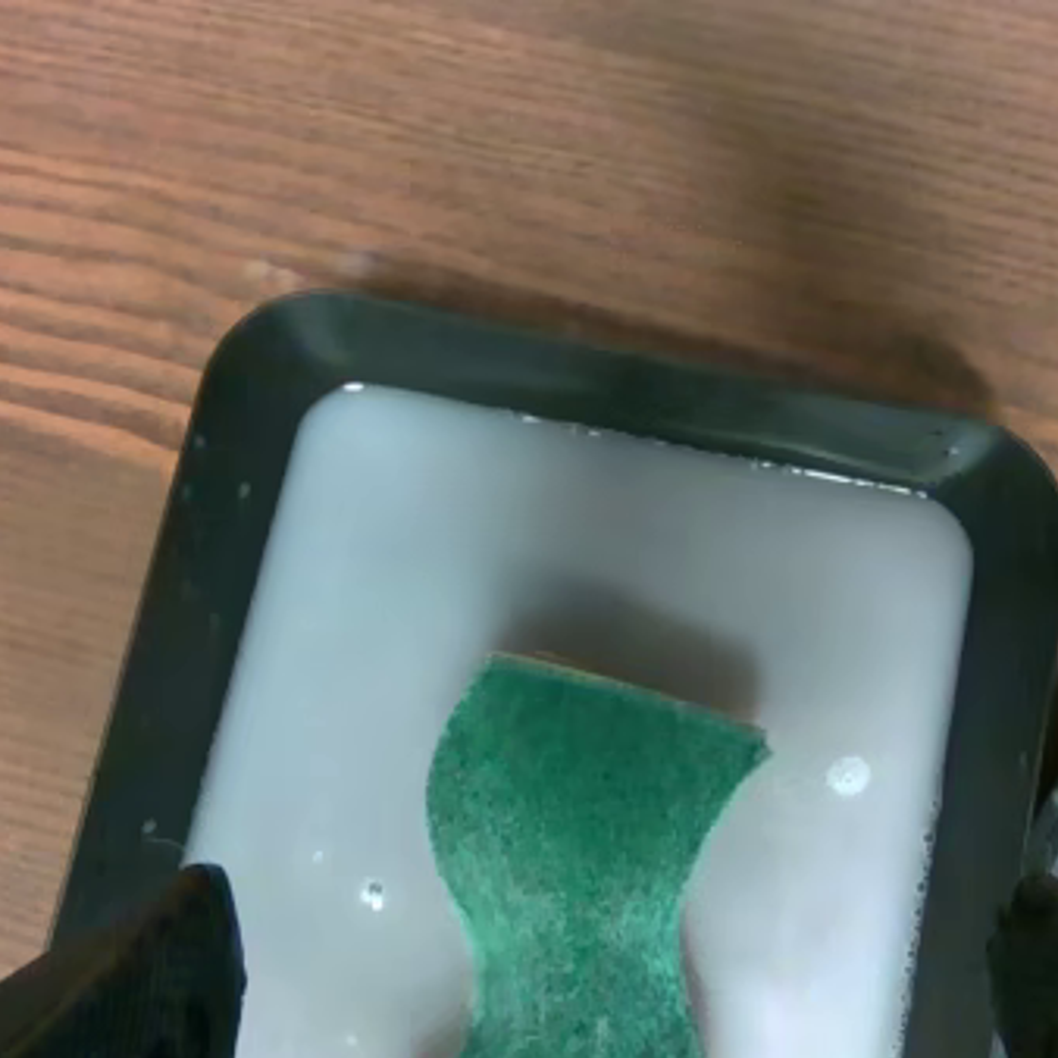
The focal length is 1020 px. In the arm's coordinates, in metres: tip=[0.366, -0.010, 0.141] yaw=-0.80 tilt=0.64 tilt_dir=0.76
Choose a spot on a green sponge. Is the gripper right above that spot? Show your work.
Green sponge: pixel (583, 878)
Where the gripper would land: (608, 832)
Gap right in the image ~ -0.006 m
Gap up in the image ~ -0.009 m
Image right, in the arm's axes = (cos(yaw), sin(yaw)) = (cos(-0.80), sin(-0.80)) = (0.697, -0.717)
Image up, in the arm's axes = (-sin(yaw), cos(yaw)) = (0.717, 0.697)
Move = gap right * image right + gap up * image up = -0.006 * (0.697, -0.717) + (-0.009) * (0.717, 0.697) = (-0.011, -0.002) m
Goal = tip + move = (0.366, -0.010) + (-0.011, -0.002) = (0.355, -0.012) m
Length of the move = sqrt((-0.011)**2 + (-0.002)**2) = 0.011 m
Lined up (within 0.02 m)? 0.011 < 0.02, so yes
